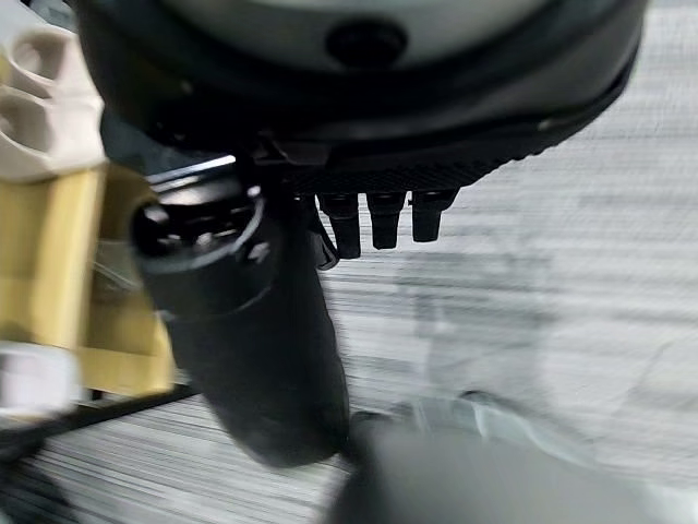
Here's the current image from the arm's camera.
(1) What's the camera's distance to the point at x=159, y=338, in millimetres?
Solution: 600 mm
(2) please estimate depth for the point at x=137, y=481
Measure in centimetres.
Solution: 70.3 cm
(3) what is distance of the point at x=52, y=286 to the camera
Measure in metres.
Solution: 0.451 m
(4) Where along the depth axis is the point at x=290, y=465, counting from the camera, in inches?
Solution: 3.4 in
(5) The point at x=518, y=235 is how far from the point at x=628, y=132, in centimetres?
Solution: 22.9 cm
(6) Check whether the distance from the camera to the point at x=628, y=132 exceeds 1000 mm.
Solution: no
